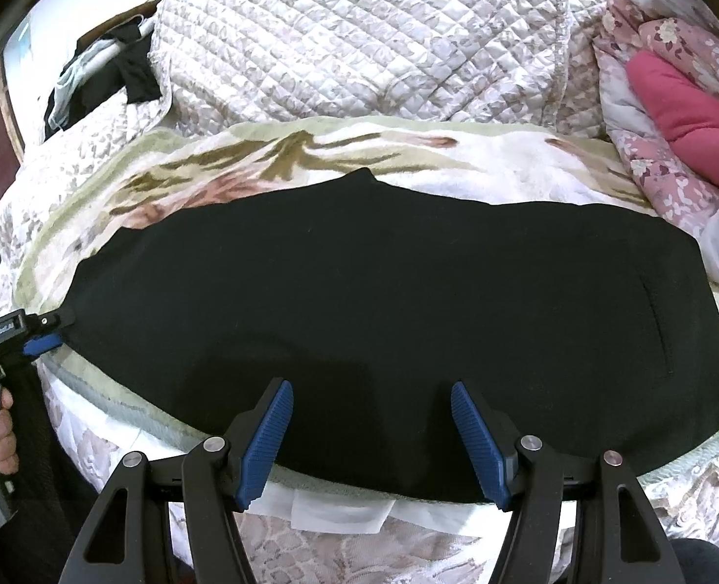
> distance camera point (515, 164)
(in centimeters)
Along the camera's viewing axis, point (515, 164) is 28.4 cm out.
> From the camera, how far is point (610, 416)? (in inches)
Seen from the camera, point (610, 416) lies at a depth of 3.6 in.
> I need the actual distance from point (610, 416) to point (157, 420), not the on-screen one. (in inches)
Measured in 3D, the distance from point (610, 416) to point (157, 420) is 9.4 in.
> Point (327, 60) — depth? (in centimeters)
In this image, the depth of point (327, 60) is roughly 40.1 cm.
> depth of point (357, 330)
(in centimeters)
Point (357, 330) has a depth from the camera of 14.8 cm.
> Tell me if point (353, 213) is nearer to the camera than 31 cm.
Yes.
